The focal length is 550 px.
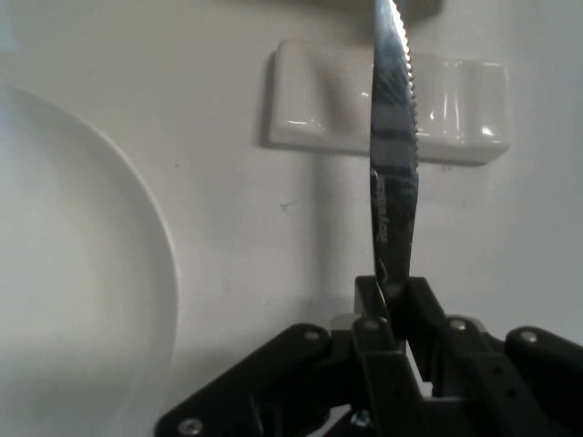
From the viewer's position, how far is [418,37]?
10.15 inches

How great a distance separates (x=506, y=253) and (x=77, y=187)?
188mm

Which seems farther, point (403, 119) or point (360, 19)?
point (360, 19)

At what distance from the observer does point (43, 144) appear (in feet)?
0.73

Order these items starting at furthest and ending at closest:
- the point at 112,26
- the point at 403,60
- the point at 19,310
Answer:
the point at 112,26 → the point at 19,310 → the point at 403,60

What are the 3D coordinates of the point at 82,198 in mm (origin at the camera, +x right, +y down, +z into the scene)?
(-86, -8, 227)

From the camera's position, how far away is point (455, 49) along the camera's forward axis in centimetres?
25.9

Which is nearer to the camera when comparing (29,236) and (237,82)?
(29,236)

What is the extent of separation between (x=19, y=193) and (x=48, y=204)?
0.48 inches

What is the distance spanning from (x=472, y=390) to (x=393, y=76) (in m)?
0.10

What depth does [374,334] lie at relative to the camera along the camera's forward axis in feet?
0.44

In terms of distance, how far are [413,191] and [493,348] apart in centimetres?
5.9

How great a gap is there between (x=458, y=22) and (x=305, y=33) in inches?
2.85

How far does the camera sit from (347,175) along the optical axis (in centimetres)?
24.8

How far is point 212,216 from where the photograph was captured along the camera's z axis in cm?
24.0

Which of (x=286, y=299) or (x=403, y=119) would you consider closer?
(x=403, y=119)

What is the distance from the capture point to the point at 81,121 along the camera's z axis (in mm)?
222

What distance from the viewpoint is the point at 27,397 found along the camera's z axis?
8.55 inches

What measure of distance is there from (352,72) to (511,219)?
0.10m

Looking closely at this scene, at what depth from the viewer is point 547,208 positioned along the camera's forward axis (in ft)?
0.84

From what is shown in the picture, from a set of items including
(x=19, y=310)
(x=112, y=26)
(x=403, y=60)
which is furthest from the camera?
(x=112, y=26)

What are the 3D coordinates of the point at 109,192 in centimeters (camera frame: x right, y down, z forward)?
(-7.4, -1.0, 22.6)

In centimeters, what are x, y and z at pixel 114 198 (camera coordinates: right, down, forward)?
(-7.3, -0.8, 22.6)
